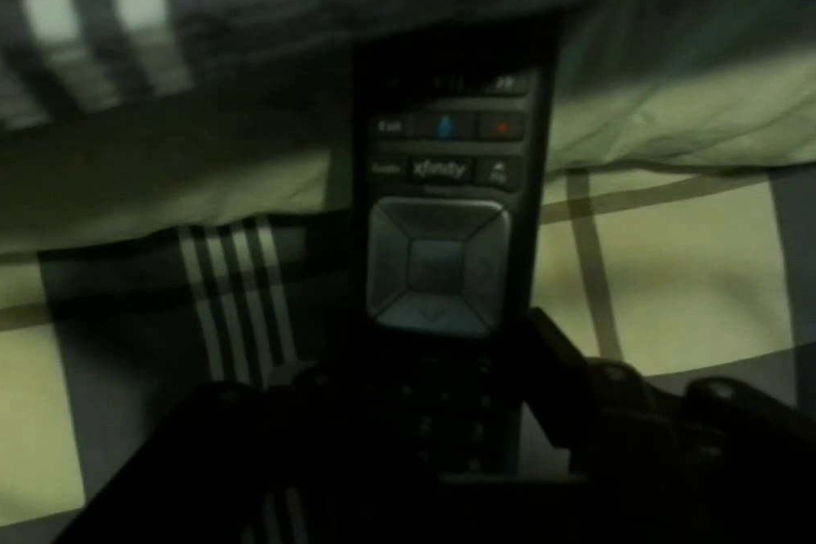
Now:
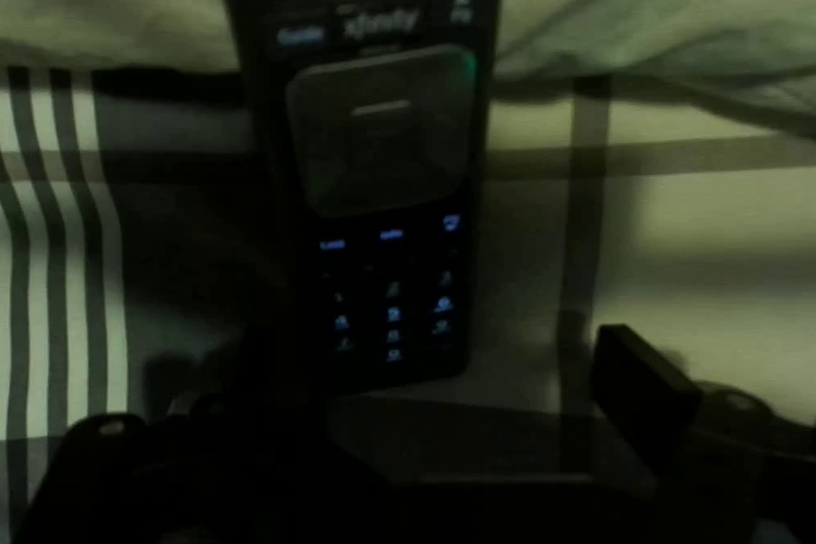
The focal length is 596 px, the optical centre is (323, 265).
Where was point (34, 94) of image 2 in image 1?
[234, 236]
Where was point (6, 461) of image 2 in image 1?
hidden
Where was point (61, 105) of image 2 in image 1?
[252, 239]
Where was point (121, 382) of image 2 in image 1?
hidden
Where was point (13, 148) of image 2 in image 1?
[223, 273]
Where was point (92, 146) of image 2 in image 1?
[274, 262]
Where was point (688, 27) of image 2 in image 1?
[642, 139]
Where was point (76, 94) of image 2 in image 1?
[260, 230]
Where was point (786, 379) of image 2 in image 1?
[740, 326]
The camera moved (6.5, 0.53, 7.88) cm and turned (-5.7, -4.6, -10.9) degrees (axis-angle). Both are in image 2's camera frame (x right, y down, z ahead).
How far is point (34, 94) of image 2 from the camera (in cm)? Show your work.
In image 1: (234, 236)
Lens distortion: small
Without the rotation = (234, 236) rotated by (5.7, 4.6, 10.9) degrees = (294, 165)
Parallax in x = 294 - 34 = 260 px
Pixels from centre = 294 - 323 = -29 px
Depth = (focal length · move right - pixels from centre · move ahead) / parallax = (596 · 6.5 - (-29) · 7.88) / 260 = (3874 - (-228.52)) / 260 = 4102.52 / 260 = 15.8 cm
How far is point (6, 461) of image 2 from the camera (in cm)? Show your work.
In image 1: hidden, so can't triangulate
Depth by eye ≈ 16.7 cm
